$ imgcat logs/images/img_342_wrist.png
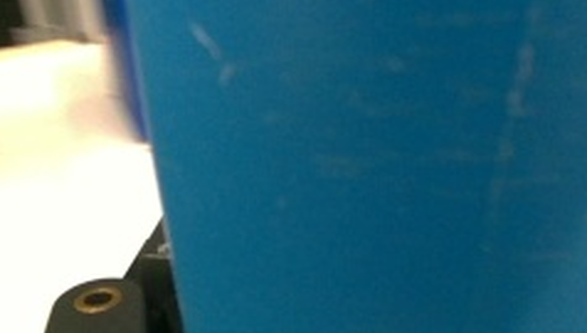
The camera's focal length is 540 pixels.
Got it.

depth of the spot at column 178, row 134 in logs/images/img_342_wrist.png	47 mm.
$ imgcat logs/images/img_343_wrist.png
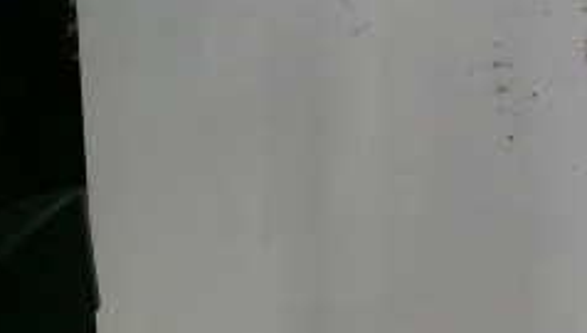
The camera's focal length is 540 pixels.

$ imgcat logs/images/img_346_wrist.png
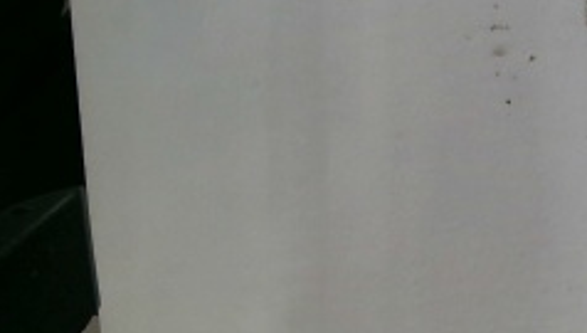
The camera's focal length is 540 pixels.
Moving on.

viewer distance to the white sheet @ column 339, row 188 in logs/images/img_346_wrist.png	238 mm.
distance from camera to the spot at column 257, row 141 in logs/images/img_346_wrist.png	237 mm.
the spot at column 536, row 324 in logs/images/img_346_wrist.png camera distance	240 mm.
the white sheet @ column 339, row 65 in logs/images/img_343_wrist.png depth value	237 mm.
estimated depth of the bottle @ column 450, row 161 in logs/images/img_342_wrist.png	43 mm.
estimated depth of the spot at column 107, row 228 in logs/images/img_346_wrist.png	239 mm.
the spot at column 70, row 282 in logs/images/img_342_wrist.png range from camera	272 mm.
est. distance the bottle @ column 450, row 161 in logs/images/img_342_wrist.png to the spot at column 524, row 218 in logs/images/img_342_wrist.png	9 mm.
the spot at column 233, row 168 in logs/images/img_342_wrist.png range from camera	46 mm.
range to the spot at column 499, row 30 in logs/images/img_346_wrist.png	233 mm.
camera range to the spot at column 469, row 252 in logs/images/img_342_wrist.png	46 mm.
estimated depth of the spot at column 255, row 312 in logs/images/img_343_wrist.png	238 mm.
